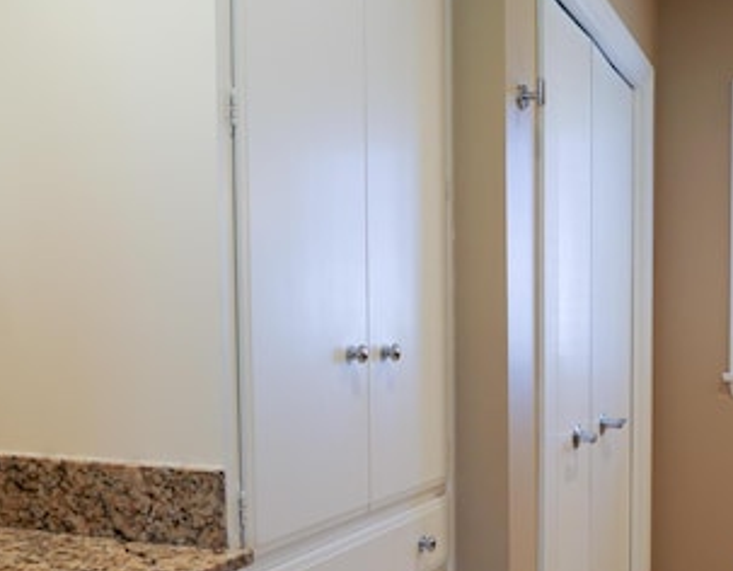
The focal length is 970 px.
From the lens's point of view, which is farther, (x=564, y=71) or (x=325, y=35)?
(x=564, y=71)

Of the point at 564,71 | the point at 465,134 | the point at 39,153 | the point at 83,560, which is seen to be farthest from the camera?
the point at 564,71

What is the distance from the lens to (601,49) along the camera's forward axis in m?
3.13

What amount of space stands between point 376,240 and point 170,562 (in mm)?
737

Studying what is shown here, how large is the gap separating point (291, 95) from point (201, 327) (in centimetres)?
40

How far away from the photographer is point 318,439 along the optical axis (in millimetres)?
1495

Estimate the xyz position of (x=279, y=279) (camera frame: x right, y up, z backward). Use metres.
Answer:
(-0.13, 0.01, -1.42)

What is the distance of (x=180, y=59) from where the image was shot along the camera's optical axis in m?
1.33

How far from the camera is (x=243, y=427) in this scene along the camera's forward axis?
1.32m

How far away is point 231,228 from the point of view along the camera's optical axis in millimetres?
1330

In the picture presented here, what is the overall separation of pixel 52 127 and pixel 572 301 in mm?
1645

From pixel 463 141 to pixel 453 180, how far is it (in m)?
0.08

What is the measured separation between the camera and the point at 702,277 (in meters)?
3.70

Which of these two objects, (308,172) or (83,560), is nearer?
(83,560)

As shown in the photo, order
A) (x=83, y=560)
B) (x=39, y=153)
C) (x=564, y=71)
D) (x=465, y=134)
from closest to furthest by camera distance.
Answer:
(x=83, y=560) < (x=39, y=153) < (x=465, y=134) < (x=564, y=71)

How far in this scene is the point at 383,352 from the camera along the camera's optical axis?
66.9 inches

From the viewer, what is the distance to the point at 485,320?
2.01 m

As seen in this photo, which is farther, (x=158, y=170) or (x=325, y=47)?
(x=325, y=47)

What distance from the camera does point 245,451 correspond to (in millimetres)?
1318

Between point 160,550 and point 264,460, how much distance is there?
0.63 ft

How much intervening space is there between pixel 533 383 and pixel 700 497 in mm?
1823

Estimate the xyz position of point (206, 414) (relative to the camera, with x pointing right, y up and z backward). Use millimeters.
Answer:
(-213, -174, -1286)

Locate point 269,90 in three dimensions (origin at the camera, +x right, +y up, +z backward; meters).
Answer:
(-0.14, 0.27, -1.43)
